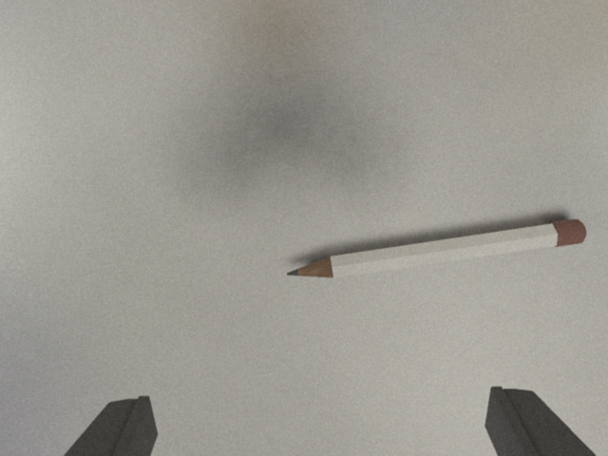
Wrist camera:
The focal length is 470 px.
Where is the pencil @ (446, 250) left-right relative to the gripper fingers, and how far? Tell me briefly.
About 0.041 m to the right.

Are my fingertips within 0.04 m of the surface at (151, 65)?
Nope

In the wrist view, how should the gripper be shifted to sit in line with the surface at (69, 82)? Reply in plain English.
0.067 m to the left and 0.054 m up in the end effector's frame.

Does the surface at (483, 276) lie on the left-hand or right-hand side of the gripper? Tell me briefly.
I'm going with right.

Give the along-axis distance from the fingertip plane to the surface at (69, 82). Tell me briefly.
0.062 m forward.

